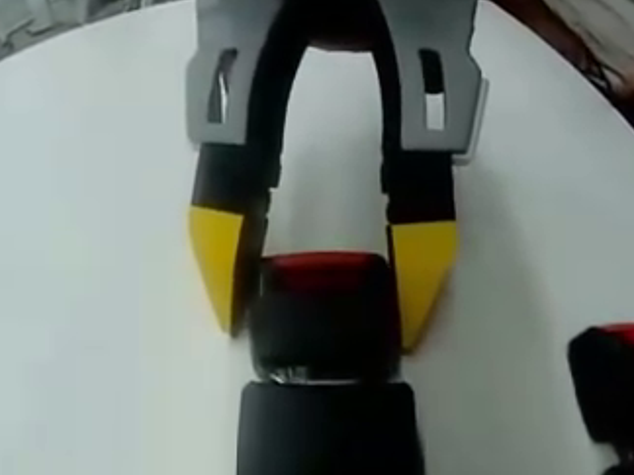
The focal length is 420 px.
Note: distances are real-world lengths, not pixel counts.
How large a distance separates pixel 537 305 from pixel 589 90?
1.049 feet

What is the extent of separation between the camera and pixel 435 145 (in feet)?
0.423

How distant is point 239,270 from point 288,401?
57 millimetres

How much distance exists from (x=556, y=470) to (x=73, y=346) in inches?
8.13

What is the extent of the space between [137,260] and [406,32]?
15.2 cm

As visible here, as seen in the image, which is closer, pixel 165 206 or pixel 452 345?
pixel 452 345

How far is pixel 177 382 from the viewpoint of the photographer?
146 mm

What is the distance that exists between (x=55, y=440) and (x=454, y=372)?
0.162 metres

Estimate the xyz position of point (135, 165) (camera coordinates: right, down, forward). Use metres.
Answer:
(-0.111, -0.049, 0.240)

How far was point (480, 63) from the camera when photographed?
35.0cm

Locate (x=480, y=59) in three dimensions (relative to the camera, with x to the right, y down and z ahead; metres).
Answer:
(0.154, -0.181, 0.358)

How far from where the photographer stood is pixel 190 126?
14.7 cm

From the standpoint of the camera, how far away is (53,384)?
0.471 ft

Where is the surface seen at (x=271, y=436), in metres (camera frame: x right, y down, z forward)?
(-0.013, 0.054, 0.103)

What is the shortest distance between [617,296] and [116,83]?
411mm

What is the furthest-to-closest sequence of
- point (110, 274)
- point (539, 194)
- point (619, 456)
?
1. point (539, 194)
2. point (110, 274)
3. point (619, 456)

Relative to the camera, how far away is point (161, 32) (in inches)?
17.01

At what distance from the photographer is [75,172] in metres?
0.242

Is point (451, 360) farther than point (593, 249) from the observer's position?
No

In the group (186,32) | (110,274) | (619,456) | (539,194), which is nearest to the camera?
(619,456)

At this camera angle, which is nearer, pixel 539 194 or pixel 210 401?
pixel 210 401

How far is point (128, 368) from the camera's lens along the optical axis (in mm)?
149

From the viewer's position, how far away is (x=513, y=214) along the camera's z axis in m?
0.209
